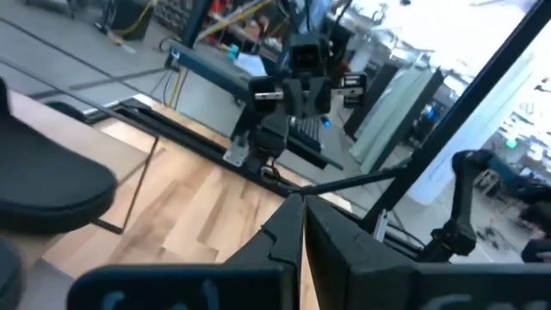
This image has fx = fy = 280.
> Give me the range from the camera to pixel (361, 238).
6.8 cm
> camera distance: pixel (220, 139) less than pixel (492, 27)? Yes or no?
yes
> Is pixel (411, 19) nearer than 220 cm to the camera or not? Yes or no?
no
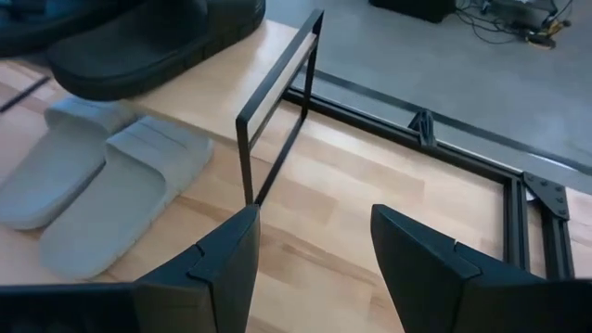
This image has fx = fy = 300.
> Give me the range from the camera to pixel (86, 222).
33.5 cm
> camera distance: pixel (455, 55) less than pixel (58, 74)? Yes or no?
no
> Is pixel (482, 213) nearer than 100 cm to the camera or not? Yes or no?
yes
